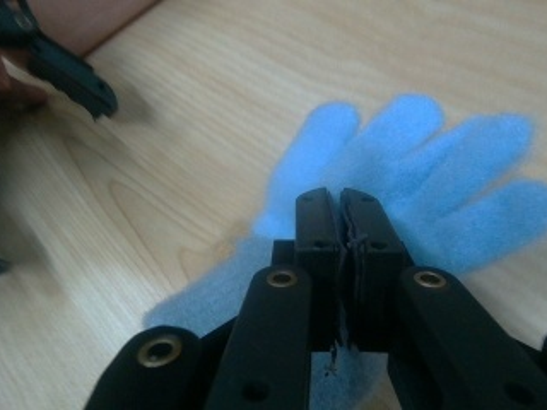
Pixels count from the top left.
Distance of the spot at pixel (154, 58) from the lens? 22.9 cm.
What's the depth of the spot at pixel (178, 89) in this frame? 21.2 cm.
Relative to the camera, is the light blue glove at (414, 183) farther off than the spot at pixel (79, 354)? Answer yes or no. No.
